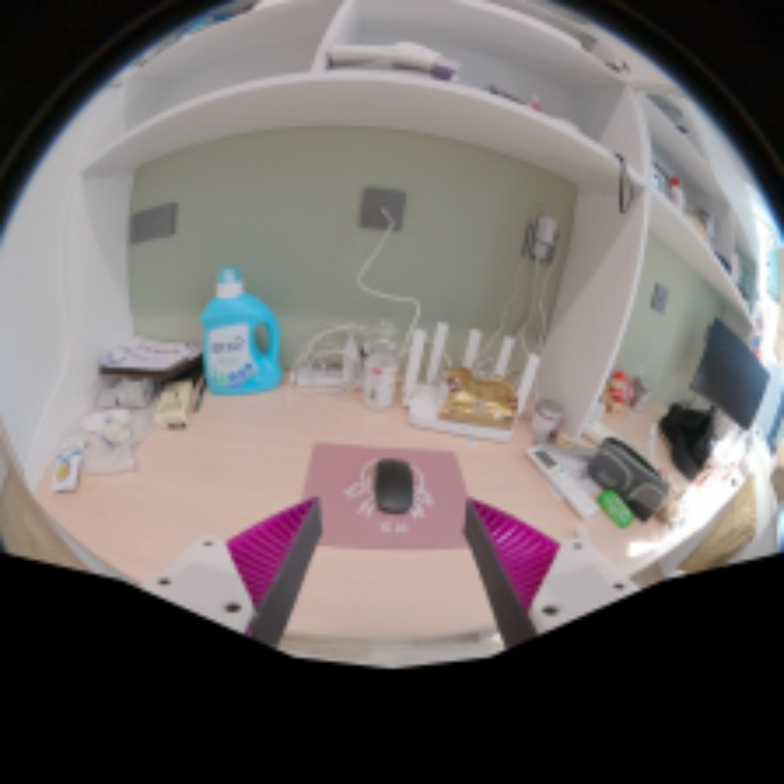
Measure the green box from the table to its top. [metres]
Its top is 0.027 meters up.

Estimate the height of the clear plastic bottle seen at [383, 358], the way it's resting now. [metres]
I'd say 0.179 meters.

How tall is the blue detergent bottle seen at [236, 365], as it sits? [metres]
Its top is 0.255 meters up.

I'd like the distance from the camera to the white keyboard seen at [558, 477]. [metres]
0.502 meters from the camera.

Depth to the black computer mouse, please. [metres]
Looks like 0.459 meters.

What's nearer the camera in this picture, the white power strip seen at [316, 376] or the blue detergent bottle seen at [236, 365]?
The blue detergent bottle sits closer.

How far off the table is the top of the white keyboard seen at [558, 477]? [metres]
It reaches 0.022 meters.

